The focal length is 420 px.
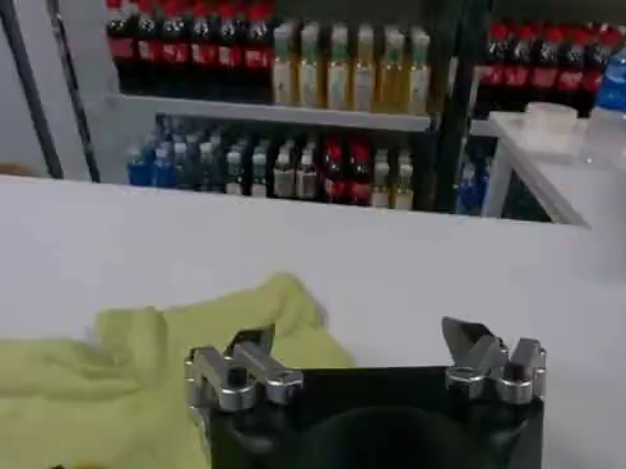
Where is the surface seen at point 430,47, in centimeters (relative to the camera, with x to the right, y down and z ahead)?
(31.1, -49.2, 109.6)

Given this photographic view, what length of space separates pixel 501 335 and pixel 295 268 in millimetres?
180

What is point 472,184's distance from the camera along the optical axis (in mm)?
1189

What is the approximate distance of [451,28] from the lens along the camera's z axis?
3.162 feet

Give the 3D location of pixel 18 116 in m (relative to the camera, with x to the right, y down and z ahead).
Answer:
(-1.248, -0.500, 1.915)

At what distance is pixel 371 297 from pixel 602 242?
28.3 centimetres

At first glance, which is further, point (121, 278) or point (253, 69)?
point (253, 69)

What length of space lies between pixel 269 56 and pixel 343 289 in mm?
938

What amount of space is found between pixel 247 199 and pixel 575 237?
36.9cm

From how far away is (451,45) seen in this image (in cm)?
96.3

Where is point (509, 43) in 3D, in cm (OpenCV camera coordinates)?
(50.6, -49.1, 104.9)

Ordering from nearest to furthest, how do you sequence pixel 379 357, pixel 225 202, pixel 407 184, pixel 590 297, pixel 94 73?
1. pixel 379 357
2. pixel 590 297
3. pixel 225 202
4. pixel 407 184
5. pixel 94 73

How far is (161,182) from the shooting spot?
1.293m

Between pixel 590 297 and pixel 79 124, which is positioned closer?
pixel 590 297

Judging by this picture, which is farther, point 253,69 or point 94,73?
point 94,73

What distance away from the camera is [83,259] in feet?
1.271

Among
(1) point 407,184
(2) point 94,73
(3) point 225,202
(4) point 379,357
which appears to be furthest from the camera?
(2) point 94,73

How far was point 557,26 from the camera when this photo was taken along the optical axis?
3.577ft

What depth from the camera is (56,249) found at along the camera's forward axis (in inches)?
15.80

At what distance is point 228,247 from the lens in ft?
1.336

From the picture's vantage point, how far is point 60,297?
1.118 ft

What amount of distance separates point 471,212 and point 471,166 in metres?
0.138

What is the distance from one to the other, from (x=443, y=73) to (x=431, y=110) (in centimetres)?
10.8
